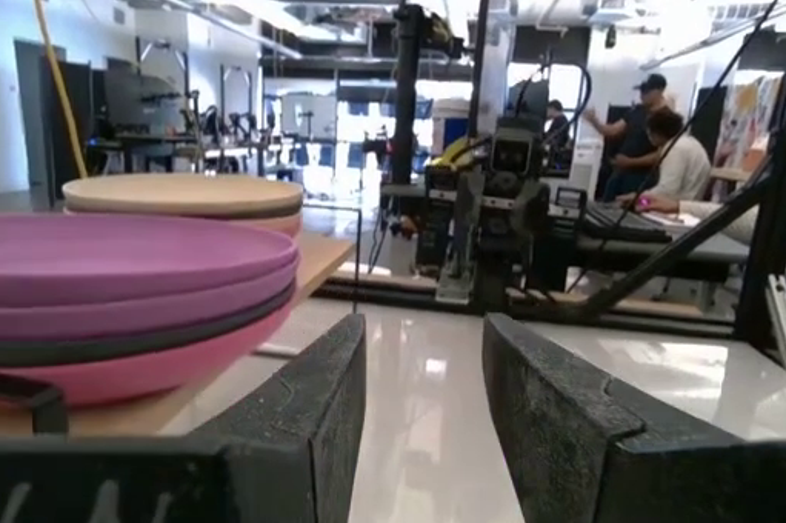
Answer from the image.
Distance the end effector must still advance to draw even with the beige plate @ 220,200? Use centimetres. Roughly 26.4 cm ahead of the tips.
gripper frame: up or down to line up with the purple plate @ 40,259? It's down in the gripper's frame.
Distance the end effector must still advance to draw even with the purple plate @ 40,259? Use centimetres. Roughly 16.8 cm ahead of the tips.
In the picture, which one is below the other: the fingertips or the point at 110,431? The point at 110,431 appears below the fingertips in the picture.
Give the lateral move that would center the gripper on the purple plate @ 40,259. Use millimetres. Estimate: 206 mm to the left.
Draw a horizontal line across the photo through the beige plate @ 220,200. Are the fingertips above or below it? The fingertips appear below the beige plate @ 220,200 in the photo.
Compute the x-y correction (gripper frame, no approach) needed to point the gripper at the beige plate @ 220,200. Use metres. You'd move 0.130 m to the left and 0.031 m down.
